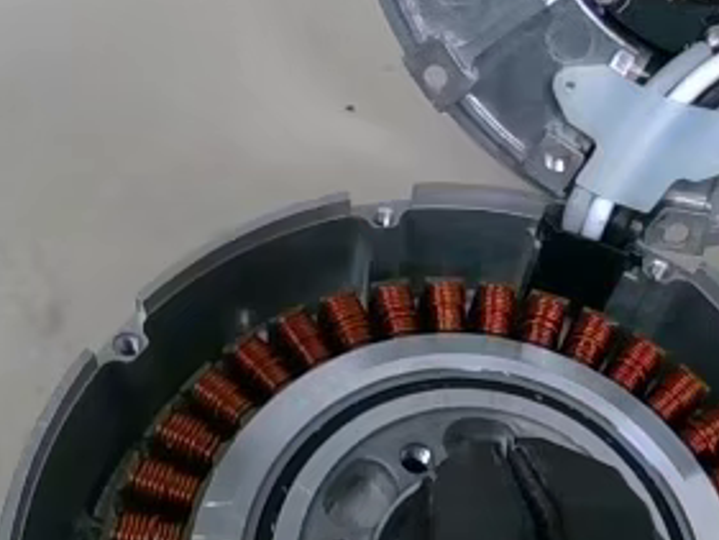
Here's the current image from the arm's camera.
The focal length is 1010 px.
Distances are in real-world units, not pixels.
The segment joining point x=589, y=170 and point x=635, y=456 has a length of 3.4 cm.
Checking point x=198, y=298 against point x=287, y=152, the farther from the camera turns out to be point x=287, y=152.
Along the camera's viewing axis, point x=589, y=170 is 12.0 cm out.
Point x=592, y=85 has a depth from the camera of 11.7 cm.
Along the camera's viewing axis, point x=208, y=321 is 11.9 cm out.
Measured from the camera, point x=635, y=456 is 11.2 cm away.
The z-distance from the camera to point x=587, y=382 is 11.7 cm.
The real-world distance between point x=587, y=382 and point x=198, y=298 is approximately 4.6 cm.
